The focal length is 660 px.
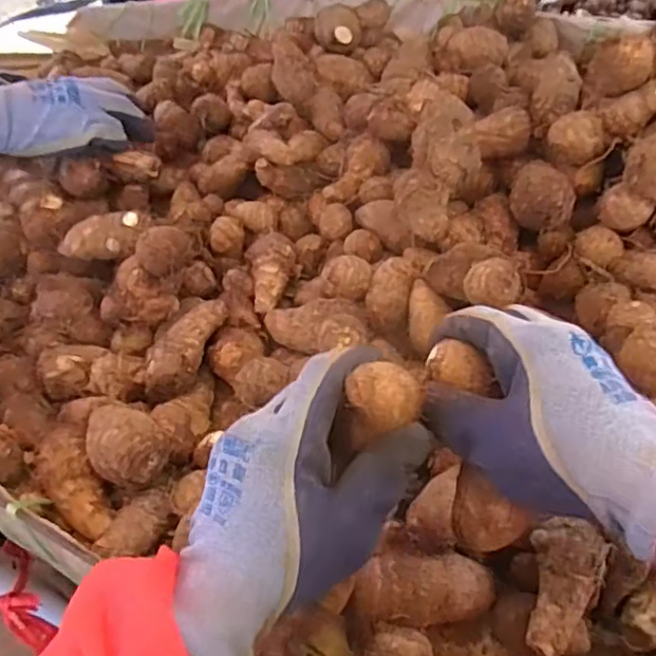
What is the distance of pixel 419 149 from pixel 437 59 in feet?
0.802

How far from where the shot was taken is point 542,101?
619 mm

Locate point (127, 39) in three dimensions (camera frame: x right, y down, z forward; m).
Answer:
(-0.285, -0.411, 0.921)

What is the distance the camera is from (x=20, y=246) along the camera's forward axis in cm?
60.5

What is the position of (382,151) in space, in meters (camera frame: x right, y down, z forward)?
(0.053, -0.171, 0.628)

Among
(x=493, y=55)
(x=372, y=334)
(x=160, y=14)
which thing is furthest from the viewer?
(x=160, y=14)

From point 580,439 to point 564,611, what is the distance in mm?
159

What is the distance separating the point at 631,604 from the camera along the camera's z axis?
1.338 feet

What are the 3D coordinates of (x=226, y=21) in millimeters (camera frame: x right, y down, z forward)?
(-145, -437, 920)

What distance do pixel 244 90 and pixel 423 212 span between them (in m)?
0.329

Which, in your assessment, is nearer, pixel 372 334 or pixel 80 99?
pixel 372 334

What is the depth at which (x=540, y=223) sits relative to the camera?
1.768 ft

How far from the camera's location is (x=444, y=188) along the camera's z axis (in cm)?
54.2

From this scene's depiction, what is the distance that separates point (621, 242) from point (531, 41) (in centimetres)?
35.8

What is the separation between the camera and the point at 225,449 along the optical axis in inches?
11.89

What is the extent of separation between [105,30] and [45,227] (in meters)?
0.461

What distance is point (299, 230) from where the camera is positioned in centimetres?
62.5

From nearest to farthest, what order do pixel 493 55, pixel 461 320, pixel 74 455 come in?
pixel 461 320
pixel 74 455
pixel 493 55

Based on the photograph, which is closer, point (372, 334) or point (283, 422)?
point (283, 422)

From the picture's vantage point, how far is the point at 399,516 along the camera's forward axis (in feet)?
1.397

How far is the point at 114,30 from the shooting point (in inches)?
36.03

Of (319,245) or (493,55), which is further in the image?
(493,55)

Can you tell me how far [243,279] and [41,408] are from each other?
19.4 centimetres
